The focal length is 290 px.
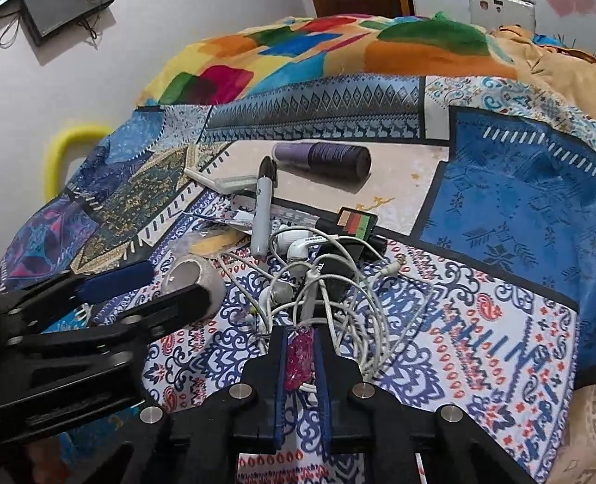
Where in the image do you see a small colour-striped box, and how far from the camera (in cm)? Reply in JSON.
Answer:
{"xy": [357, 223], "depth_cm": 17.0}

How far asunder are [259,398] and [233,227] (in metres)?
0.158

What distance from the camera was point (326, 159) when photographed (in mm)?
209

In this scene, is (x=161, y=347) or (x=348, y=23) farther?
(x=348, y=23)

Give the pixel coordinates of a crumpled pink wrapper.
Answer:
(299,360)

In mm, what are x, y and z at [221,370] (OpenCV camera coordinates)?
(-44, 73, 147)

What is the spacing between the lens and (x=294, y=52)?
18.68 inches

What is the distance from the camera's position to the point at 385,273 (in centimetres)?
15.9

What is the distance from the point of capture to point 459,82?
0.236 metres

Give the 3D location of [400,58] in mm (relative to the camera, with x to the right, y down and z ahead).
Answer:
(119, -219, 270)

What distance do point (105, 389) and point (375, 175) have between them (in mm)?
216

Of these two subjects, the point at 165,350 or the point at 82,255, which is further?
the point at 82,255

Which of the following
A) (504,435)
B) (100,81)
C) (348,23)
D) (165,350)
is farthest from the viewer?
(100,81)

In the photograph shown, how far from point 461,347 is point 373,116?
10.37 inches

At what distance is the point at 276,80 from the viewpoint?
1.220 ft

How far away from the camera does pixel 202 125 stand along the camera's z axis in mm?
497

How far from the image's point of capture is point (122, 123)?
1.053 meters

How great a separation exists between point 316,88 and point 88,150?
1115 mm

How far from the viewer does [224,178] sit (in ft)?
0.865
